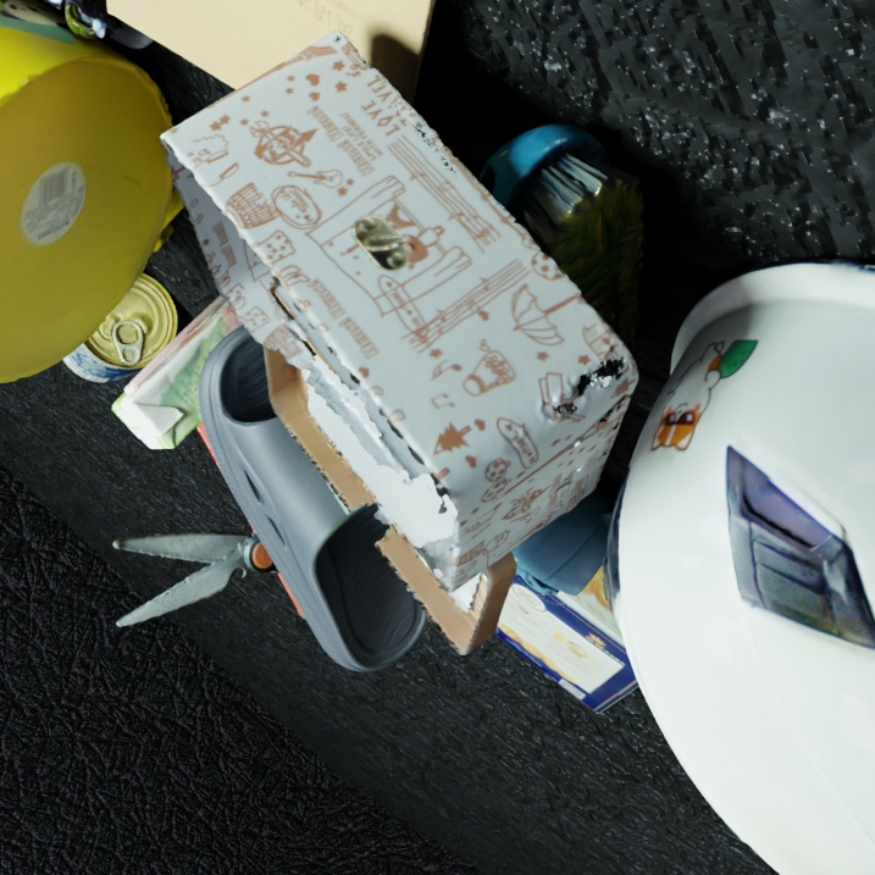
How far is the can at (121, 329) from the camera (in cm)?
88.3
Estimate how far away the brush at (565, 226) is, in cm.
44.5
